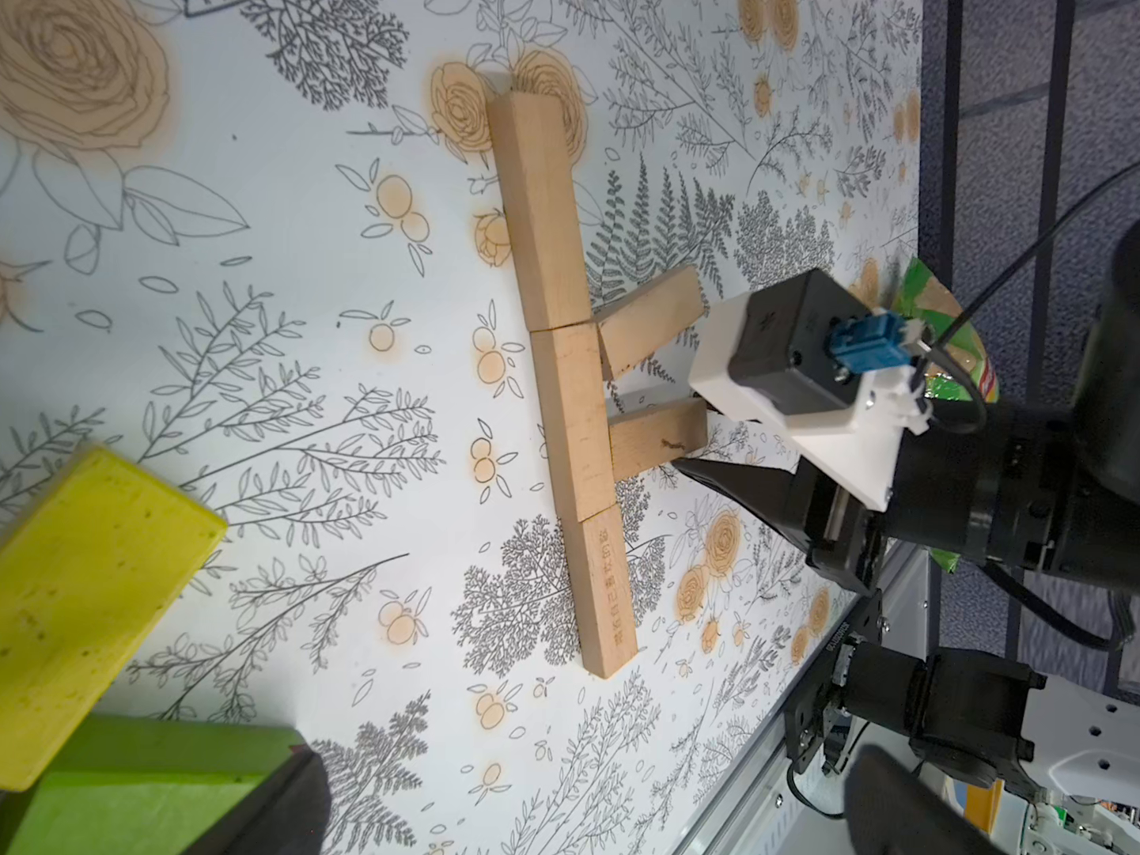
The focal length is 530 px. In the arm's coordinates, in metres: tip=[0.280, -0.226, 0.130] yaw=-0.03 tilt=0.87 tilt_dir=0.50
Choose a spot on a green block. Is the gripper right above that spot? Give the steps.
Green block: pixel (141, 815)
Going straight down, the gripper lands at: (337, 621)
Error right in the image ≈ -0.053 m
Error up in the image ≈ -0.021 m
Image right, in the arm's axes = (cos(yaw), sin(yaw)) = (cos(-0.03), sin(-0.03)) = (1.000, -0.030)
Image up, in the arm's axes = (-sin(yaw), cos(yaw)) = (0.030, 1.000)
Move = error right × image right + error up × image up = -0.053 × (1.000, -0.030) + (-0.021) × (0.030, 1.000) = (-0.054, -0.019) m
Goal = tip + move = (0.280, -0.226) + (-0.054, -0.019) = (0.226, -0.245) m
Distance to move = √((-0.054)² + (-0.019)²) = 0.057 m
Lined up (within 0.02 m)? 0.057 ≥ 0.02, so no
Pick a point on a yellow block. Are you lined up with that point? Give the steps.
Yellow block: pixel (24, 615)
Going straight down, the gripper lands at: (337, 621)
Error right in the image ≈ -0.069 m
Error up in the image ≈ 0.025 m
Image right, in the arm's axes = (cos(yaw), sin(yaw)) = (cos(-0.03), sin(-0.03)) = (1.000, -0.030)
Image up, in the arm's axes = (-sin(yaw), cos(yaw)) = (0.030, 1.000)
Move = error right × image right + error up × image up = -0.069 × (1.000, -0.030) + 0.025 × (0.030, 1.000) = (-0.068, 0.027) m
Goal = tip + move = (0.280, -0.226) + (-0.068, 0.027) = (0.212, -0.199) m
Distance to move = √((-0.068)² + 0.027²) = 0.073 m
Lined up (within 0.02 m)? 0.073 ≥ 0.02, so no
